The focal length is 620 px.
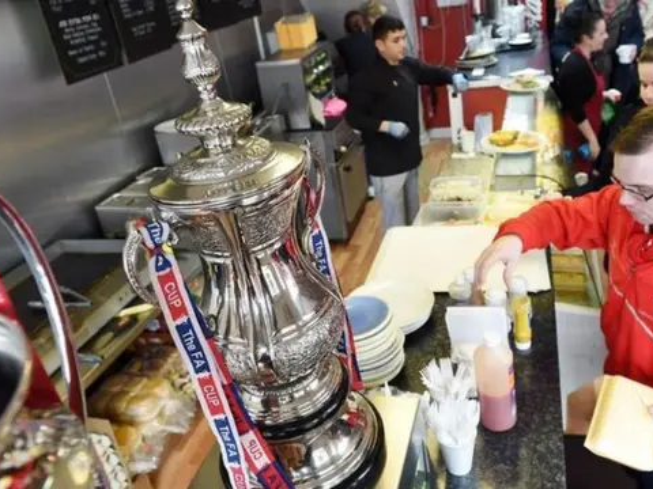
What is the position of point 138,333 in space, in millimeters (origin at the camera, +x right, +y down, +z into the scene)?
(-752, 356, 2497)

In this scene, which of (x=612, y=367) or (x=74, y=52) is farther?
(x=74, y=52)

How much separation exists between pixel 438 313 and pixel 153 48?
8.59 ft

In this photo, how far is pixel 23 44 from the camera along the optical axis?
2.77 m

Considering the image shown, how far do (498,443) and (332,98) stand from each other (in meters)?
3.78

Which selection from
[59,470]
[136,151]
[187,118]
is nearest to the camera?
[59,470]

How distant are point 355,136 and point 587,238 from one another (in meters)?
3.20

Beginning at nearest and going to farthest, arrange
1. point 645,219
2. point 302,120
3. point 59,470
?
point 59,470 → point 645,219 → point 302,120

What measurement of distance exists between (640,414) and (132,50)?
306cm

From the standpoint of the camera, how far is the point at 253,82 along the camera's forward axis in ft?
16.1

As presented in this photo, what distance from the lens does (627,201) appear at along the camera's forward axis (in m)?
1.44

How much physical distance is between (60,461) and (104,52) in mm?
3066

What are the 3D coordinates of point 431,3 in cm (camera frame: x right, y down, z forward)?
(113, -259, 657)

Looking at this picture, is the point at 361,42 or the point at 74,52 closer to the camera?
the point at 74,52

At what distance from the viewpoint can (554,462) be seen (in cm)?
117

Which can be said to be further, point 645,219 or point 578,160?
point 578,160

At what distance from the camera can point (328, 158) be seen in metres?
4.41

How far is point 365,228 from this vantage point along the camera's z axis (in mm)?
4925

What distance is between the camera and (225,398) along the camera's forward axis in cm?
87

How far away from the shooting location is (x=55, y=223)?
291 centimetres

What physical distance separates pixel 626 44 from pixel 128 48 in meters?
3.53

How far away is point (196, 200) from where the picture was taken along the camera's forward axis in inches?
31.5

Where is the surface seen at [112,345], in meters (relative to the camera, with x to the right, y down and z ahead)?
(-0.81, 0.38, 2.36)
